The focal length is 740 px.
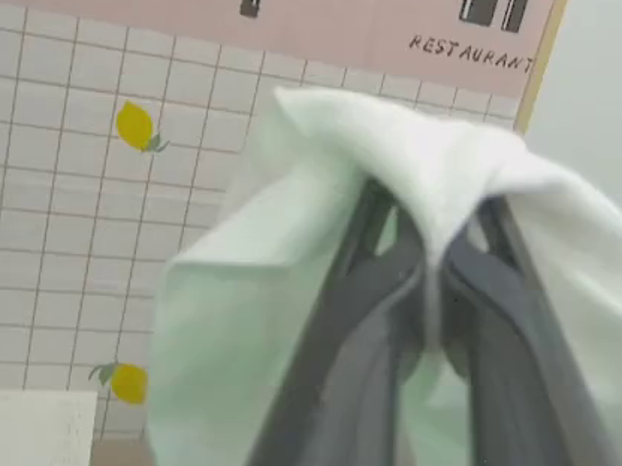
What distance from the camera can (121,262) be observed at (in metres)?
0.895

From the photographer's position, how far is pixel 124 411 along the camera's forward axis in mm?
994

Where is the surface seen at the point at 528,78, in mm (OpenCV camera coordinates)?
(279, -198, 896)

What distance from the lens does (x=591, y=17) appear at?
106.7 cm

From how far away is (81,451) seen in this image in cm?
89.0

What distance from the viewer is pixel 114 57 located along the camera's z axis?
2.560 ft

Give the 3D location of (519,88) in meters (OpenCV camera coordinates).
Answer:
(0.267, -0.184, 0.897)

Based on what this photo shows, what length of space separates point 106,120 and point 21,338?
285mm

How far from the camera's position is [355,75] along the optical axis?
32.64 inches

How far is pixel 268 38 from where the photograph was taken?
0.805 meters

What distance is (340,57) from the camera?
0.832 meters

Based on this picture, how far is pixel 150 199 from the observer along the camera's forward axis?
865mm

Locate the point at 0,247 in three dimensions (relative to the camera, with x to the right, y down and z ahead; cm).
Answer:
(-33.7, 1.1, 85.5)
